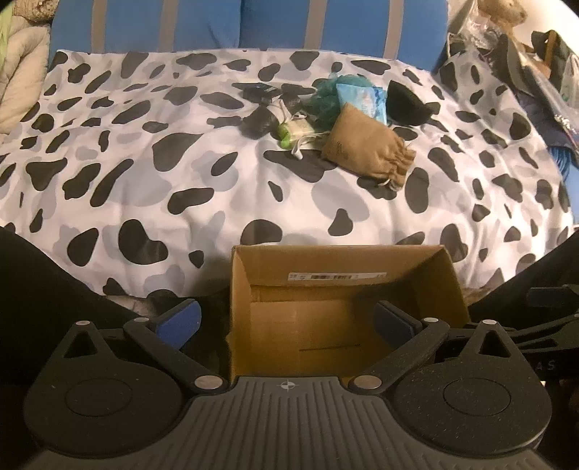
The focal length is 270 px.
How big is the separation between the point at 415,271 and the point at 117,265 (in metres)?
0.41

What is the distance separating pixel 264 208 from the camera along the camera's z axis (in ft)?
1.09

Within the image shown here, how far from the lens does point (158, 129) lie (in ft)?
1.27

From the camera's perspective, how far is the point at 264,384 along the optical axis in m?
0.06

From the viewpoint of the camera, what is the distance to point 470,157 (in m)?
0.45

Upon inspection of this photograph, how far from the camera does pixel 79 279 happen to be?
0.31 m

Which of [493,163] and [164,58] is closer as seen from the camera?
[493,163]

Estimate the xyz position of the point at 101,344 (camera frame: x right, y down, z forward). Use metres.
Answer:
(-0.059, 0.033, 0.066)

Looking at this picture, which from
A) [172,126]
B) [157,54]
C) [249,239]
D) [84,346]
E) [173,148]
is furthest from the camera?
[157,54]

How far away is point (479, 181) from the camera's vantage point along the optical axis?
419 mm

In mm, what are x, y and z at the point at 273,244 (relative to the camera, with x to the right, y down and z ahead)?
(-16, 4, 326)

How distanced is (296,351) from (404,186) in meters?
0.30

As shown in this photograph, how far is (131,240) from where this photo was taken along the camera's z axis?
1.009ft

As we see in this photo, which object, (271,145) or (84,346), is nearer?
(84,346)

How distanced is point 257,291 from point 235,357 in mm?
159

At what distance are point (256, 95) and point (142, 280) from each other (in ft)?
1.27

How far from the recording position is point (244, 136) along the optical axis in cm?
39.6

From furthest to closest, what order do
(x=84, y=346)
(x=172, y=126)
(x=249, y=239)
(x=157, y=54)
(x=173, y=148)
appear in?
(x=157, y=54), (x=172, y=126), (x=173, y=148), (x=249, y=239), (x=84, y=346)

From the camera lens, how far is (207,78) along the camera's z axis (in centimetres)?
48.7

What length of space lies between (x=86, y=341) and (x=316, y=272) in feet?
0.89

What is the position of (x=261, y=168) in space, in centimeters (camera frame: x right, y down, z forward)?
(-3.4, -10.0, 36.0)

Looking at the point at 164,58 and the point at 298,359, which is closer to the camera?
the point at 298,359

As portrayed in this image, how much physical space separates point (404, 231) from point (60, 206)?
0.50 m
